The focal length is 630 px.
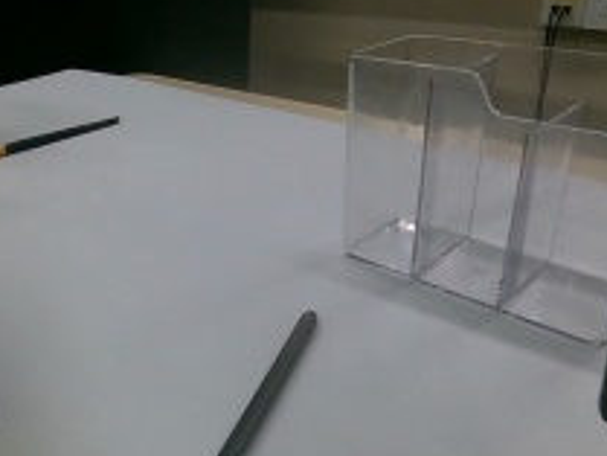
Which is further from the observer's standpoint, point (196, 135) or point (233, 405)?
point (196, 135)

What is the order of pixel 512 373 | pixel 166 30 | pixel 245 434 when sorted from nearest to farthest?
pixel 245 434 → pixel 512 373 → pixel 166 30

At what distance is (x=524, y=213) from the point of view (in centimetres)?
25.8

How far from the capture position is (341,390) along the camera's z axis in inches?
9.14

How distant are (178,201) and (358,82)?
0.497 ft

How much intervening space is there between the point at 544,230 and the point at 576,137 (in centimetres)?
3.8

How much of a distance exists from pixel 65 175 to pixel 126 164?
4.5cm

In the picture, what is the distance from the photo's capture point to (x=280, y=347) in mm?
256

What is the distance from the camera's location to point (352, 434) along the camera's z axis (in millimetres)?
212

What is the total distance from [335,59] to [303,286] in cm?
158.3

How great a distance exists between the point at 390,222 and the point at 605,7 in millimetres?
1301

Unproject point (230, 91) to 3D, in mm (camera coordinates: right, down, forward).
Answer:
(-83, -152, 707)

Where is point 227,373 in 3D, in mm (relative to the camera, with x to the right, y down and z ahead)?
(-29, 56, 239)

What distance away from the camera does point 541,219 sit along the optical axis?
0.833 feet

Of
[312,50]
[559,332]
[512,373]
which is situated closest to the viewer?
[512,373]

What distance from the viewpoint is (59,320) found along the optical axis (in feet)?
0.883

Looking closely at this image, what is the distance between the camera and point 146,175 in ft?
1.405

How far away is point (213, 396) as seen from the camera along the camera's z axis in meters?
0.227

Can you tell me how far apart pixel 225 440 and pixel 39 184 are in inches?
10.81

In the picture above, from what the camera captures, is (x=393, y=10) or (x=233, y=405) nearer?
(x=233, y=405)

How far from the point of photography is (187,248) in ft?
1.089

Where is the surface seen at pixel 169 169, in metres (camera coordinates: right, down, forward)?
(-0.095, -0.041, 0.440)

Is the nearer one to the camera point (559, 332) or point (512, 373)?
point (512, 373)
